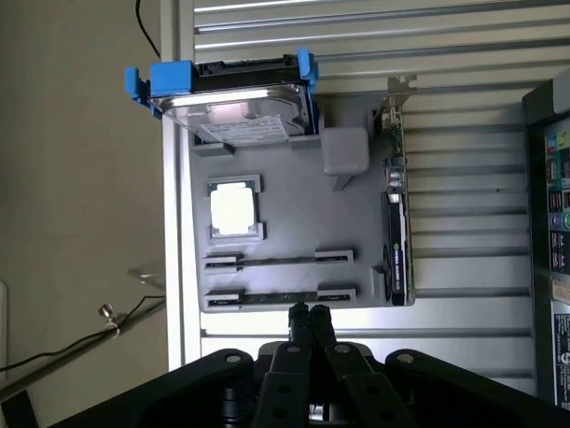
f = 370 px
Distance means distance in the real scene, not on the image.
As the crow flies, pixel 22,286 to pixel 68,140 is 0.56 m.
Along the camera's viewing axis, pixel 196,270 is 0.37 m out.
By my estimate, pixel 179,339 is 0.37 m from the camera.
In this photo, of pixel 463,294 and pixel 132,121, the more distant one is pixel 132,121.
Between pixel 196,270 and pixel 132,121, the distance is 1.09 m.
The depth of pixel 63,64 is 1.33 m.
